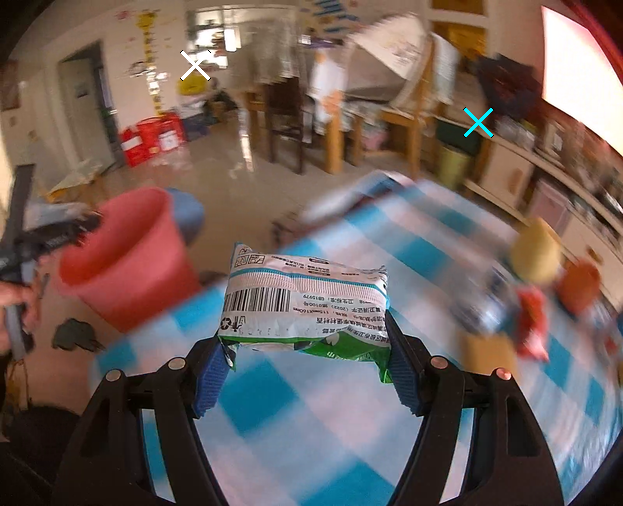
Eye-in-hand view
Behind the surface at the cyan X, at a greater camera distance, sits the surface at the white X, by 117 centimeters.
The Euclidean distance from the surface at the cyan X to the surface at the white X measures 317 centimeters.
